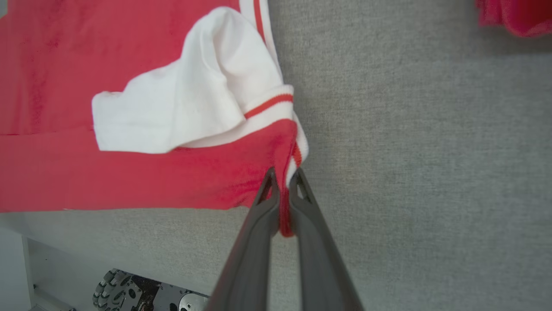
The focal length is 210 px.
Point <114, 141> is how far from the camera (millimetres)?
Approximately 159 mm.
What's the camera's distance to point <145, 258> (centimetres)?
About 18 cm from the camera.
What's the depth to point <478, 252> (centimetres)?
Approximately 11 cm.
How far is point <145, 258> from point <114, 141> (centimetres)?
Just about 10 cm.
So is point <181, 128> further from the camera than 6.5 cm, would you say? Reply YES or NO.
YES
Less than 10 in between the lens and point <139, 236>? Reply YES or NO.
YES
